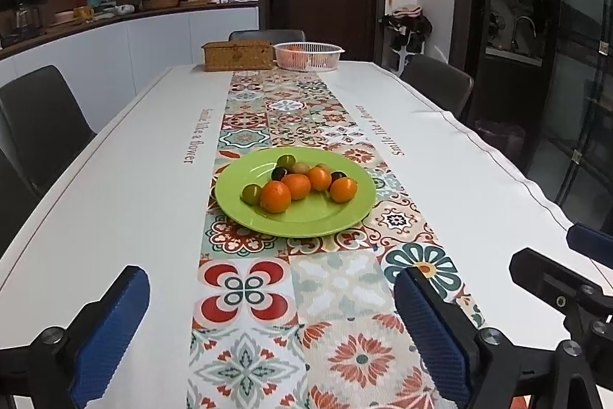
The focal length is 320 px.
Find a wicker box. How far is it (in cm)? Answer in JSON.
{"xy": [244, 54], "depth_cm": 112.2}
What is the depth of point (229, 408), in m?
0.206
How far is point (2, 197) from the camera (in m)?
0.635
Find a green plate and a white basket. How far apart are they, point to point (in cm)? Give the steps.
Green plate: at (308, 218), depth: about 40.6 cm
White basket: at (305, 56), depth: about 111.2 cm
Difference across the image: about 50.4 cm
Depth difference = 111.2 - 40.6 = 70.6 cm
Distance = sqrt(difference across the image^2 + depth difference^2) = sqrt(50.4^2 + 70.6^2) = 86.7 cm
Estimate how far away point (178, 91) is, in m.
0.940
